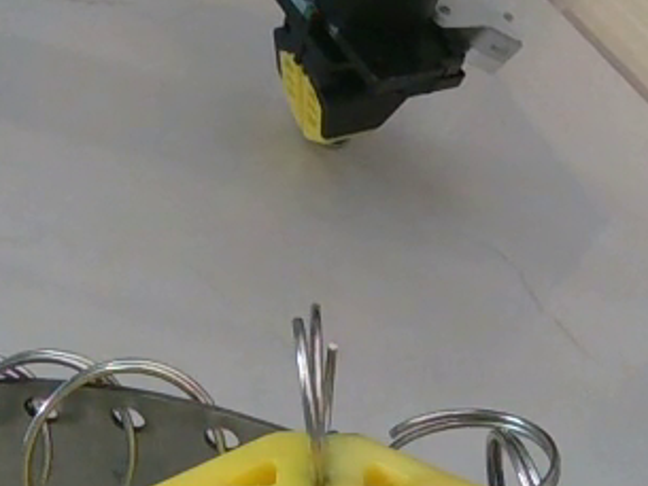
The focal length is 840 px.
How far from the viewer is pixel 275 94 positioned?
0.499 m

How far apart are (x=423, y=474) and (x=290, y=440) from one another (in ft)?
0.049

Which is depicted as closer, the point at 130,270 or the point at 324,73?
the point at 130,270

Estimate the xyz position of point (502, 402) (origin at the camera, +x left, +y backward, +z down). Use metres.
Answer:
(-0.079, -0.379, 0.070)

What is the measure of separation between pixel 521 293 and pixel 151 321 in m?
0.207

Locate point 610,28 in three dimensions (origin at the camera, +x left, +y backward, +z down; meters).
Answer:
(-0.288, -0.826, -0.216)

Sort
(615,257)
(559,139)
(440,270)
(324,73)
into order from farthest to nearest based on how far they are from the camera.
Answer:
(559,139), (615,257), (440,270), (324,73)

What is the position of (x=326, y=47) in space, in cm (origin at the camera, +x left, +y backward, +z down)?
(-0.1, -39.2, -9.3)

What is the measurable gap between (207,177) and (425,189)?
0.137 metres

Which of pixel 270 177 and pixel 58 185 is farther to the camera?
pixel 270 177

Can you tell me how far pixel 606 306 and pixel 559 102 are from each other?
0.795 feet

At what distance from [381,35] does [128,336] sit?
0.178 metres

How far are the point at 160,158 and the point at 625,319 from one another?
0.268 m

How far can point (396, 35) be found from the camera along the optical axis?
386 millimetres

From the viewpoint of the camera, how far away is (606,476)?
0.371 metres

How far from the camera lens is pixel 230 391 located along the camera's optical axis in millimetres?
323

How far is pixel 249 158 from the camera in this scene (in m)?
0.441

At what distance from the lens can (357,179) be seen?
18.34 inches

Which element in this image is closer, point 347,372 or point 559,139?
point 347,372

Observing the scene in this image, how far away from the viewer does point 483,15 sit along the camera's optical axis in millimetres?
426

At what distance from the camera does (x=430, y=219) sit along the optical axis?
0.465 metres

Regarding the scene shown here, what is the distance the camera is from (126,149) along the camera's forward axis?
1.327 feet

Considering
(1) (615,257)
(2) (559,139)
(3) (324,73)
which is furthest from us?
(2) (559,139)
